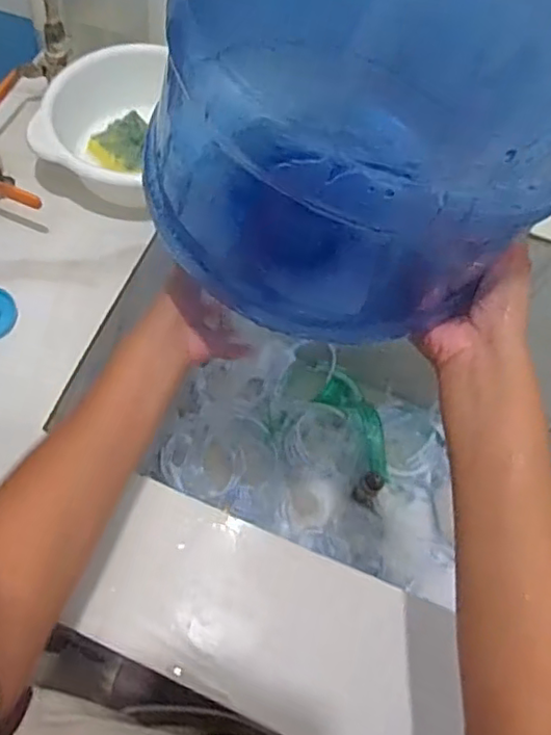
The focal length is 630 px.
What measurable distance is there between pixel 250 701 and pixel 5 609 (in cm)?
24.0

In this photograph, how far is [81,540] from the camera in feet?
1.317

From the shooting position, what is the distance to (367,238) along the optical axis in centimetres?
41.7

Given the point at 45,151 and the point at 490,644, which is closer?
the point at 490,644

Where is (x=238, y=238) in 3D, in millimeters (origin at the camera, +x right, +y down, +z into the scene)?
(-26, -87, 417)

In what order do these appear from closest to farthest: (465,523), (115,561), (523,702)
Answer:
(523,702), (465,523), (115,561)

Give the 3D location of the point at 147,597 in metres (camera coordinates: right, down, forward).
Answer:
(-0.106, 0.183, 0.520)

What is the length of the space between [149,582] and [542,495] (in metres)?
0.301

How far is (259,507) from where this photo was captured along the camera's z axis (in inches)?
37.51

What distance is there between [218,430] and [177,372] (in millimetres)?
512

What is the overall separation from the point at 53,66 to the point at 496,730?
69.8 centimetres

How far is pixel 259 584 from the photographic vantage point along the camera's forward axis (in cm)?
53.9

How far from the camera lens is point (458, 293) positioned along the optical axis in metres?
0.437

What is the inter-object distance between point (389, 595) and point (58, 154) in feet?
1.597

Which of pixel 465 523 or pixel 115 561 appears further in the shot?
pixel 115 561

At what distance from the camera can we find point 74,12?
0.713m

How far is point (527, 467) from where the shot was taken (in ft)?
1.322

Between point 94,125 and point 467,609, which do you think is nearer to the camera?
point 467,609

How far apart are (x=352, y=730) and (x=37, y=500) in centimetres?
28.9

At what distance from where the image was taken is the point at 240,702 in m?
0.503

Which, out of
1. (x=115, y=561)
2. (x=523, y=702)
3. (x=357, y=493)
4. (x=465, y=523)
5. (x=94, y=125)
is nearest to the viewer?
(x=523, y=702)

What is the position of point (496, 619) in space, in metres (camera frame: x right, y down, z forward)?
(0.116, 0.135, 0.385)

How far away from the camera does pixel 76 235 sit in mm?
644
